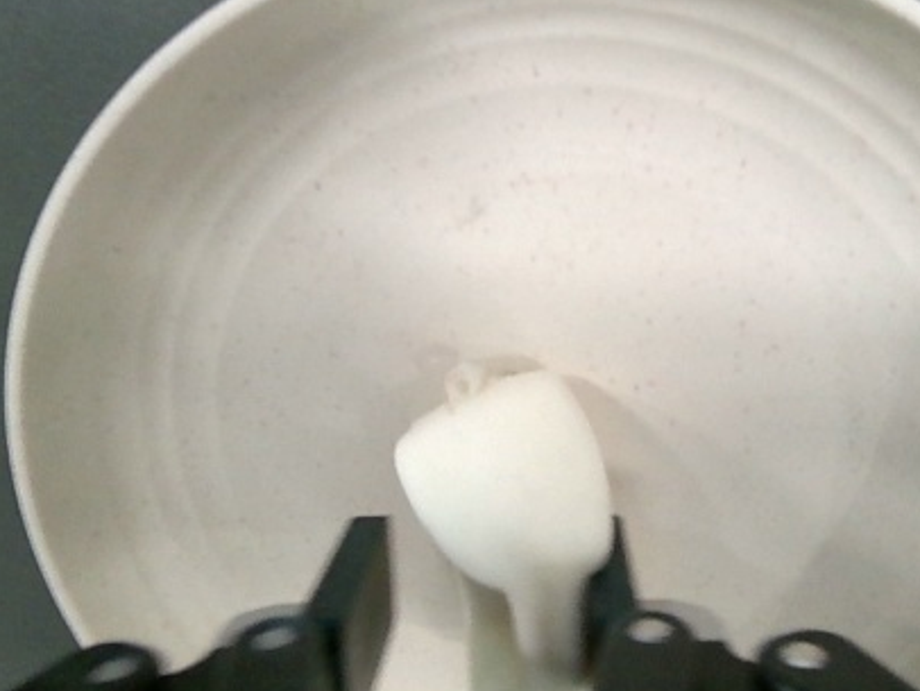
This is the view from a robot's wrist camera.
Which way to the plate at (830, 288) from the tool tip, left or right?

The answer is right.

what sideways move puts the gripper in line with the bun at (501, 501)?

Maybe 0.4cm right.

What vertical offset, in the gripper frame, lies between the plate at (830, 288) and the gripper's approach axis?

Looks like 6.0cm up.

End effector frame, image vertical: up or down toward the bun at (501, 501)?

Move up in the image.

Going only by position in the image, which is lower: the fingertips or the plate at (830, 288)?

In the image, the fingertips appear lower than the plate at (830, 288).

